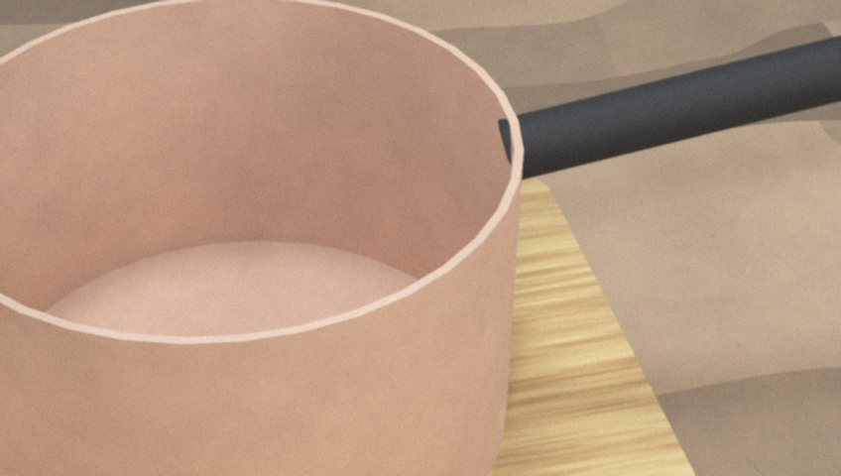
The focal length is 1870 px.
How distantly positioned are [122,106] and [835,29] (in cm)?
36.9

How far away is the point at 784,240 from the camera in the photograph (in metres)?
0.765

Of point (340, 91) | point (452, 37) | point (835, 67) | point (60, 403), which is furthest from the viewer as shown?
point (452, 37)

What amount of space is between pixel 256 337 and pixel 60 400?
70 mm

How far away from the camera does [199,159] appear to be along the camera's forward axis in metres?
0.733

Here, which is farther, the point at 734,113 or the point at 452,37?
the point at 452,37

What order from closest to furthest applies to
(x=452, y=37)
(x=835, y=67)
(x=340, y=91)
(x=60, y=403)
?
(x=60, y=403) → (x=835, y=67) → (x=340, y=91) → (x=452, y=37)

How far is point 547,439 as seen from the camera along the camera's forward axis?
0.671 m

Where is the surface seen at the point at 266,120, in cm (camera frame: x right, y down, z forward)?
(-6.0, -4.6, 72.5)

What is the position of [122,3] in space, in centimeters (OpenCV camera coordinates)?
(-14.7, -11.6, 92.0)

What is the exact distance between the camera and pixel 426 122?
69.2 centimetres

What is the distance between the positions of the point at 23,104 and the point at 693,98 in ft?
0.788

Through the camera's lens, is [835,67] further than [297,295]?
No

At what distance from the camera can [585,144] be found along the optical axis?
2.053ft

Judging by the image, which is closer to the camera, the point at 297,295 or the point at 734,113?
the point at 734,113

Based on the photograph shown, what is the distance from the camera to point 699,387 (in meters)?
0.694

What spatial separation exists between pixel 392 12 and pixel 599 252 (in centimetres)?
21.0

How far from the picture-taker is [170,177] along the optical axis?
0.734 m

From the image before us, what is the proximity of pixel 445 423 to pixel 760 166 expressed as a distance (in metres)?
0.262

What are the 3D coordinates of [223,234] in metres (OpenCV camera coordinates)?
(-0.080, -0.001, 0.756)

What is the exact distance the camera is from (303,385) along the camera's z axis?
1.820ft

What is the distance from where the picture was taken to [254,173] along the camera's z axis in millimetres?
740

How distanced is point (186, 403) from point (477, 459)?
12.7cm
